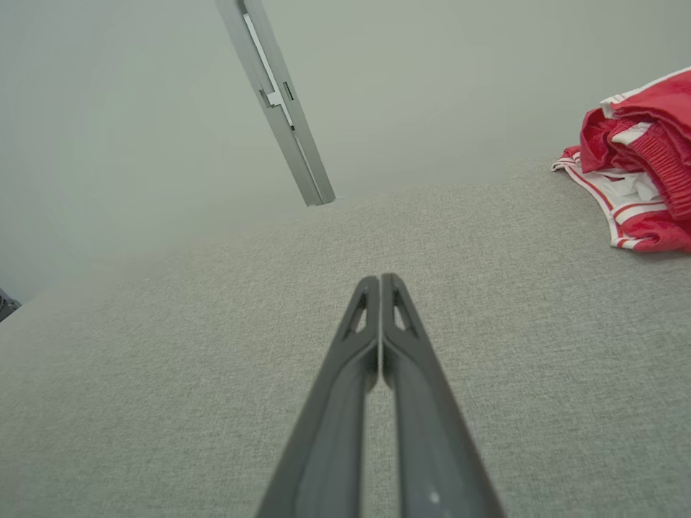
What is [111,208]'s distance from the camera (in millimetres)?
898

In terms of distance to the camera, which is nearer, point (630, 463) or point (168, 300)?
point (630, 463)

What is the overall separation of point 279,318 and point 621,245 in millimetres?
261

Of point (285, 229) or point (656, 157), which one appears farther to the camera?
point (285, 229)

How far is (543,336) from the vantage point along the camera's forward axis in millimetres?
205

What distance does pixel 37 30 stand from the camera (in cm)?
68.3

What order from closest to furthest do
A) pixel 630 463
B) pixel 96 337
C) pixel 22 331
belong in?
1. pixel 630 463
2. pixel 96 337
3. pixel 22 331

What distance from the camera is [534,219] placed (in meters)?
0.295

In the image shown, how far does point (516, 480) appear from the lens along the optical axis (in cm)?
15.7

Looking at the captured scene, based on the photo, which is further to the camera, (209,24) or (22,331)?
(209,24)

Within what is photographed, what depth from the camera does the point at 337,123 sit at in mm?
732

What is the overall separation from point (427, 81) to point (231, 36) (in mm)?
376

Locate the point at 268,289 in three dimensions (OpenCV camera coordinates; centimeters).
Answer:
(-7.1, 2.9, 34.1)

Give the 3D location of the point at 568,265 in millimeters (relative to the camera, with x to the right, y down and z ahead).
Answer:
(158, 4, 241)

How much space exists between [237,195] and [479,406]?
76.9cm

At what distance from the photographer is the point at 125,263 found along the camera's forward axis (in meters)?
0.555

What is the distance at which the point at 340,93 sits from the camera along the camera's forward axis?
0.698 meters

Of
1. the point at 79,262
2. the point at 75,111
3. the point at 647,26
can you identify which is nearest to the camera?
the point at 647,26

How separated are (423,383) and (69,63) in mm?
949

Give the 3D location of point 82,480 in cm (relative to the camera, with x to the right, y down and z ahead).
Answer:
(-17.7, 14.9, 24.4)

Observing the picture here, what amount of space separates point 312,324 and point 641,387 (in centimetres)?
20.8

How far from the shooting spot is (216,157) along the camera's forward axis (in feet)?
2.630

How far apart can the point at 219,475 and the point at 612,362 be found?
0.229 metres
